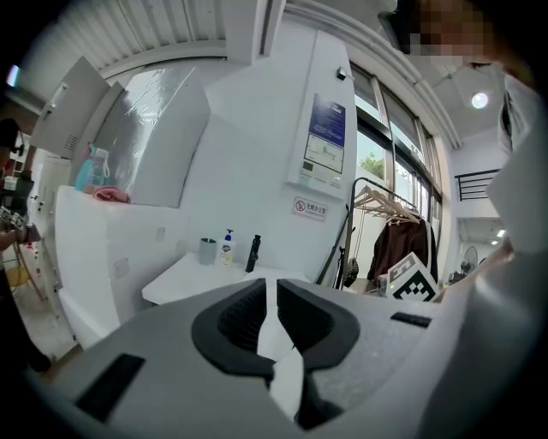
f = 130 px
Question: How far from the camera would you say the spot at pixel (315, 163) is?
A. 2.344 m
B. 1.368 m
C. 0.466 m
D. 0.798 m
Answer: D.

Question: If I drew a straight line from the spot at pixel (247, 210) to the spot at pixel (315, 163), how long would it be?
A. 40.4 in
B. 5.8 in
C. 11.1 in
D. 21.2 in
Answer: D.

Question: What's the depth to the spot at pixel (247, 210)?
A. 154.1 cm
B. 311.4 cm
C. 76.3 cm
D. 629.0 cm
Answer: C.

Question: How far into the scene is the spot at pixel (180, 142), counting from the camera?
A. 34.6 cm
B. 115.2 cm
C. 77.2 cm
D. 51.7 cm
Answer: D.

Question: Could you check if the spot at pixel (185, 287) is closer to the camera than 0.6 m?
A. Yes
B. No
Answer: A.

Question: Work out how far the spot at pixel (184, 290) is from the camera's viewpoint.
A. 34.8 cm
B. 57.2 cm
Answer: A.

